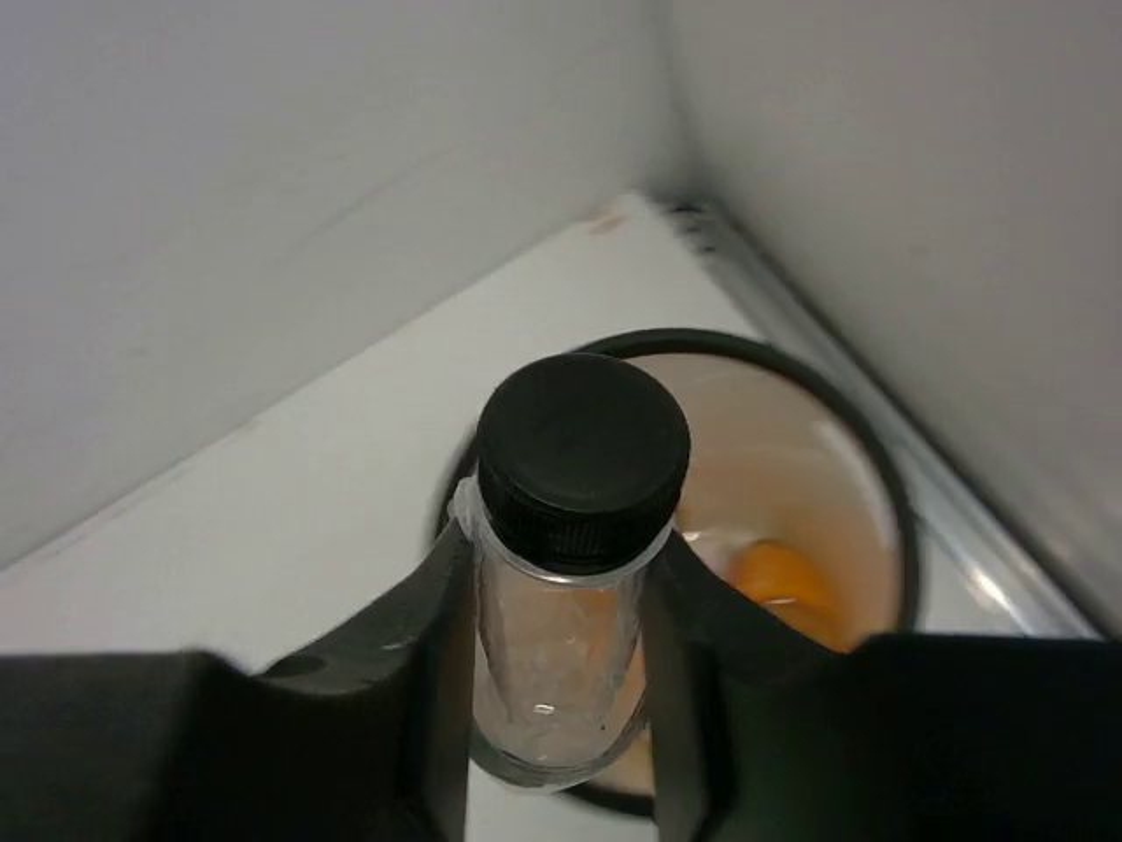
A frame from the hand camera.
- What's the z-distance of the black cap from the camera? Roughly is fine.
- 4 in
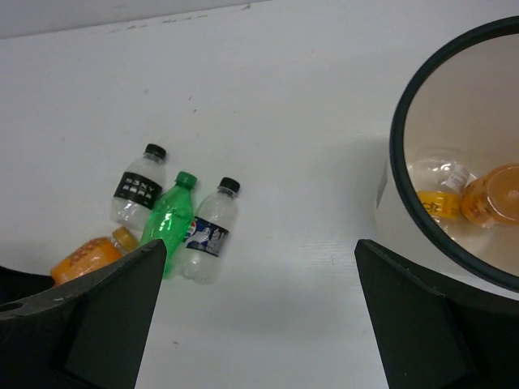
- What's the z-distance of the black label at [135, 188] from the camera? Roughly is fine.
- 19 in
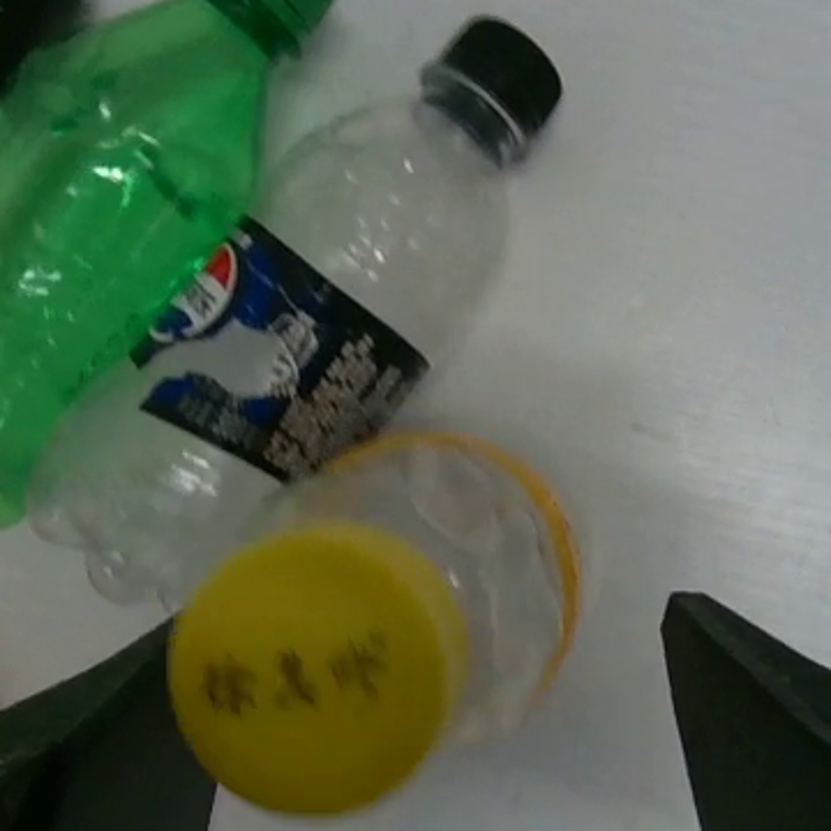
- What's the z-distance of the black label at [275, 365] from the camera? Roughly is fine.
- 7 in
